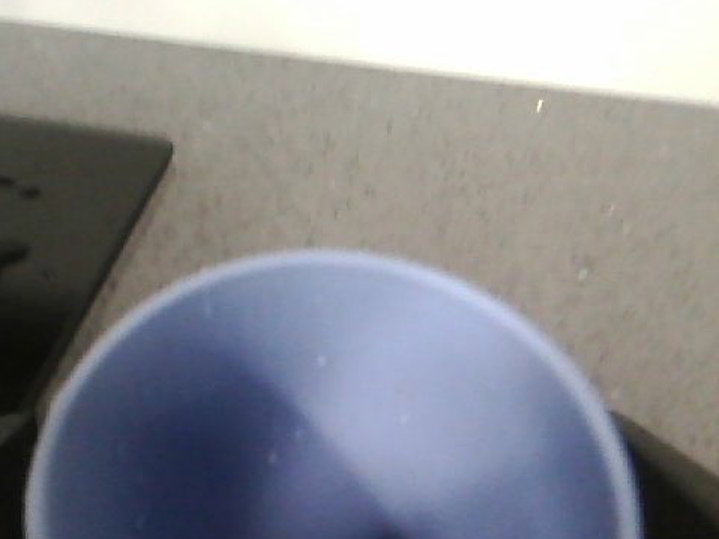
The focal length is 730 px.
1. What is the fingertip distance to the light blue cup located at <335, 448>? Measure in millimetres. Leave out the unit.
4
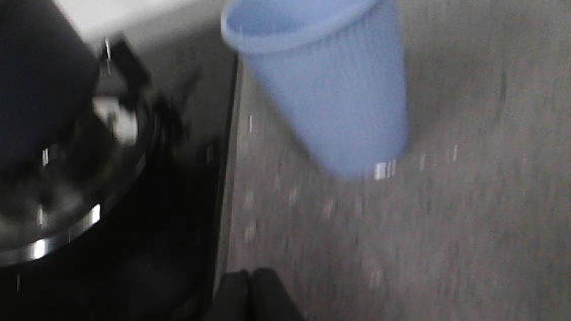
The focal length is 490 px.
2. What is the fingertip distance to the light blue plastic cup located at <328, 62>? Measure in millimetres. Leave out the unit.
123
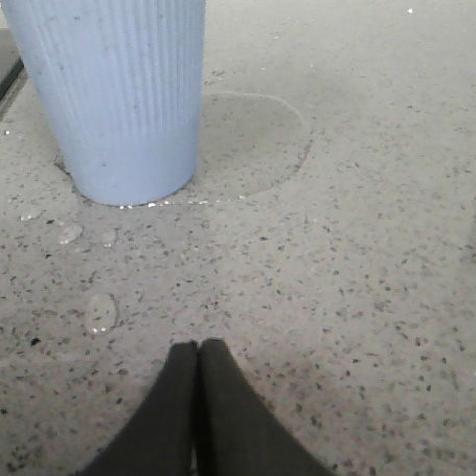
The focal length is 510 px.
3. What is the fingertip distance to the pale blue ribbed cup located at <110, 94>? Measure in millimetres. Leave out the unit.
108
